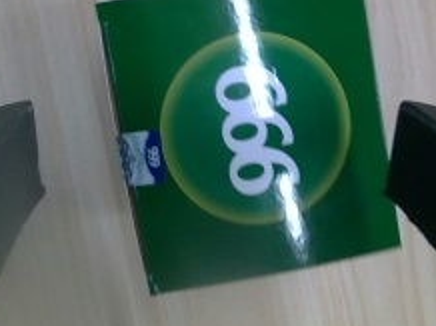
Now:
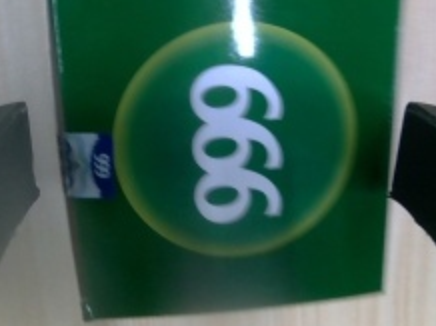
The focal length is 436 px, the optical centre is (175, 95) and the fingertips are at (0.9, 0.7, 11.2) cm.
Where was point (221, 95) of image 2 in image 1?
[238, 89]
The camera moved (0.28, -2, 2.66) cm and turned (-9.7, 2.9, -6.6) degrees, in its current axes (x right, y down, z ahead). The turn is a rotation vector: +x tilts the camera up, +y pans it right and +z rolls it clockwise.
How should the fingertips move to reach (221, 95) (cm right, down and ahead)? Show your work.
Same point in image 1: (238, 89)
Lens distortion: small
With the camera's turn undone = (238, 89) rotated by (9.7, -2.9, 6.6) degrees = (221, 21)
Shift in y = 21 − 95 = -74 px
Pixels from centre = 21 − 95 = -74 px
Depth = (focal length × move down − pixels from centre × move ahead) / shift = (436 × (-2) − (-74) × 2.66) / (-74) = (-872 − (-196.84)) / (-74) = -675.16 / (-74) = 9.1 cm
Right of the camera = (x − centre x) × depth / focal length = (221 − 175) × 9.1 / 436 = 1.0 cm
Down from the camera = (y − centre y) × depth / focal length = (95 − 95) × 9.1 / 436 = 0.0 cm
Offset = (right, down, depth) − fingertips = (1.0, 0.0, 9.1) − (0.9, 0.7, 11.2) = (0.1, -0.7, -2.1) cm
Would the fingertips close on that exact spot? maybe
